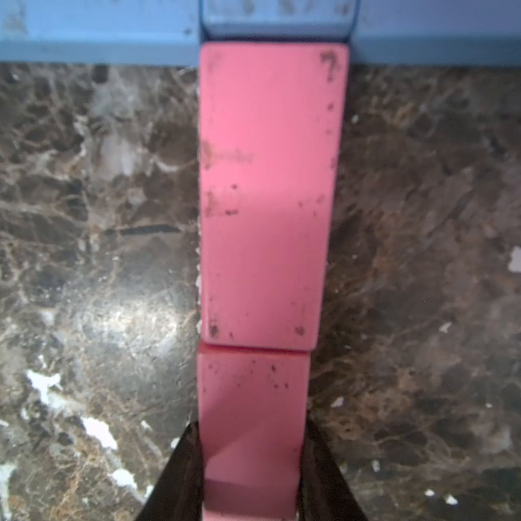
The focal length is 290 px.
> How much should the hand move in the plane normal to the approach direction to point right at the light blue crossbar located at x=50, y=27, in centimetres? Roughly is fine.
Left by 4 centimetres and up by 10 centimetres
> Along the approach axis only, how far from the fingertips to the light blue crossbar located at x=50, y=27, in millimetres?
Roughly 7 millimetres
